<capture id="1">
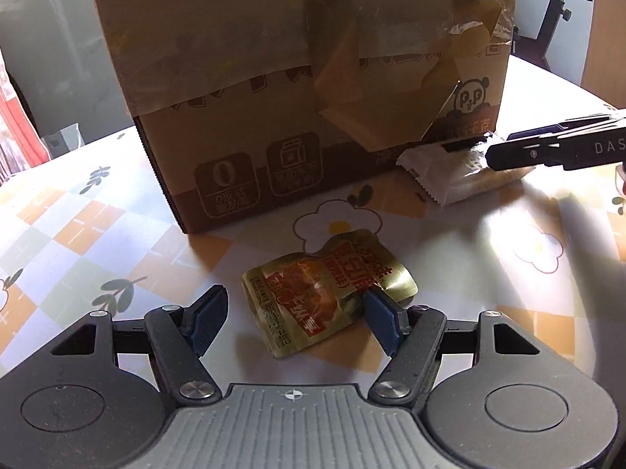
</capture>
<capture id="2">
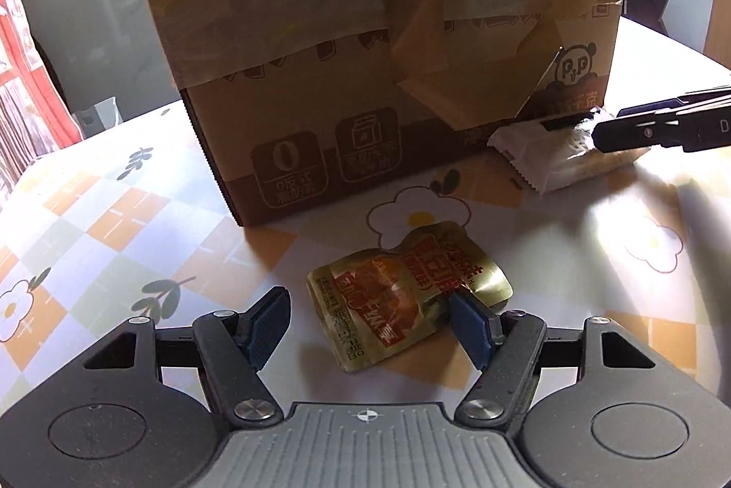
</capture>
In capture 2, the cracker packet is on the right.
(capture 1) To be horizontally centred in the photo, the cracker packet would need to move left.
